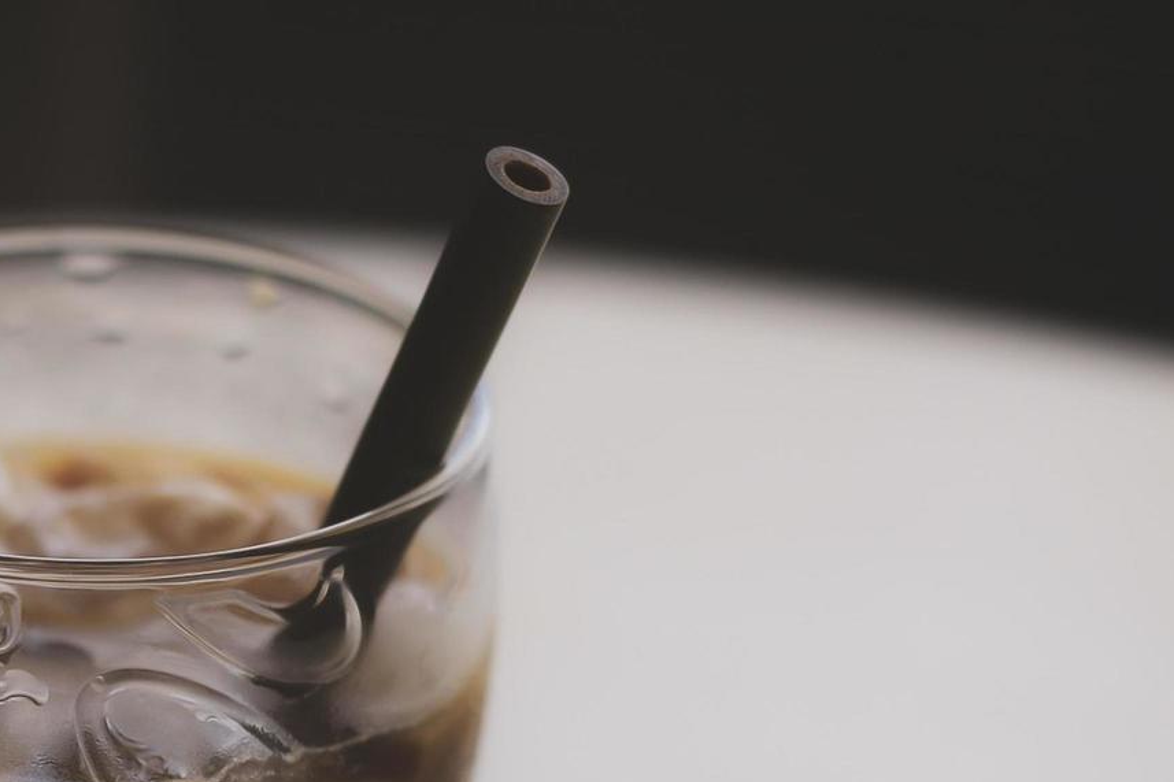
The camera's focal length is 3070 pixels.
**Could you tell me how far apart the black straw seen at (445,356) and the spot at pixel (240,622) really are?**
35 millimetres

**Less than 610 millimetres from the camera: is that where the black straw is? (Y/N)**
Y

**The spot at pixel (240,622) — depth?**
279 millimetres

**What depth does the camera see the spot at pixel (334,307) at?**
334 millimetres

